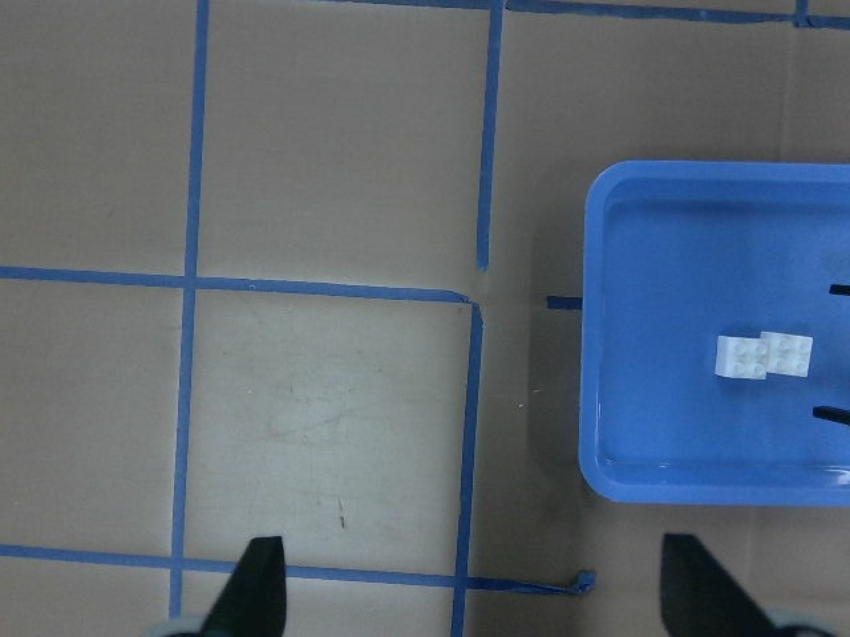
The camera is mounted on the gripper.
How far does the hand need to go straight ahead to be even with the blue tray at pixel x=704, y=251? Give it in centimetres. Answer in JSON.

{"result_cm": 35.7}

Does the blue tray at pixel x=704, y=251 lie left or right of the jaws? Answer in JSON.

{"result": "right"}

